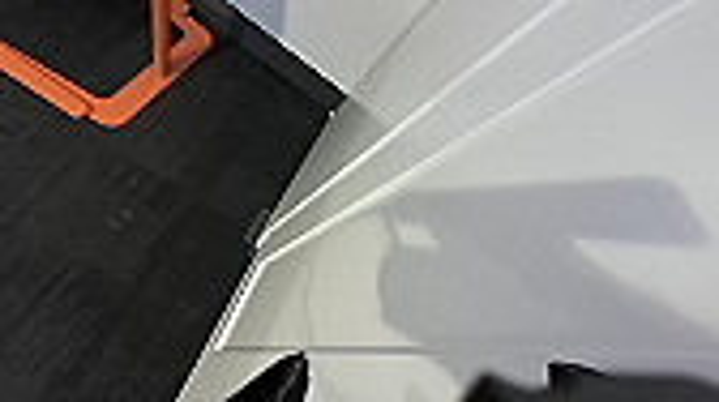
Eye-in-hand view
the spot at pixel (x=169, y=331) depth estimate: 33 inches
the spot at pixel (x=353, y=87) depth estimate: 44 inches
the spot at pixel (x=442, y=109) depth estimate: 16 inches
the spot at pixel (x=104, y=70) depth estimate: 36 inches
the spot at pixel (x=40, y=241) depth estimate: 30 inches
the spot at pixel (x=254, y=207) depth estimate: 40 inches
